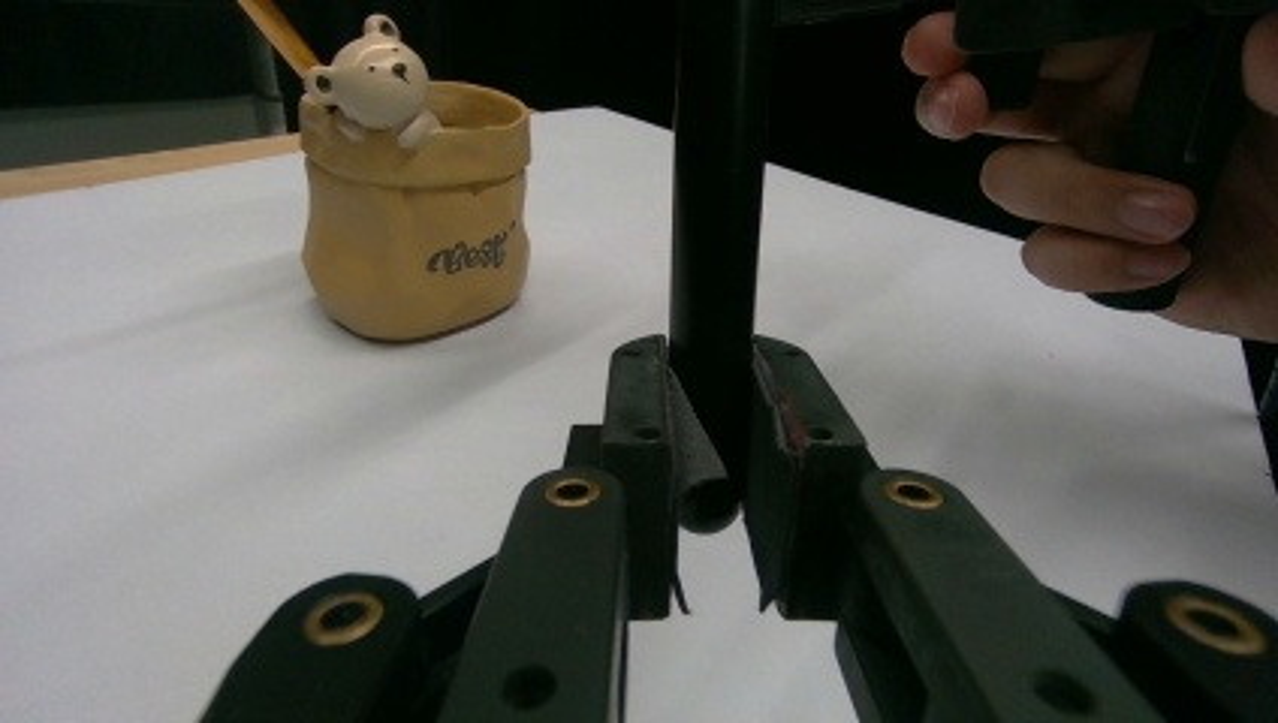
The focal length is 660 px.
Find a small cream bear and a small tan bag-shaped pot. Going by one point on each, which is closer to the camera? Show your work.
Small cream bear: pixel (375, 82), depth ≈ 18.6 cm
Small tan bag-shaped pot: pixel (414, 251), depth ≈ 22.2 cm
Depths: 18.6 < 22.2
Answer: small cream bear
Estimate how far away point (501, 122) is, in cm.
25.6
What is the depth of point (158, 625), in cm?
14.2
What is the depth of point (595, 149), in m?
0.485
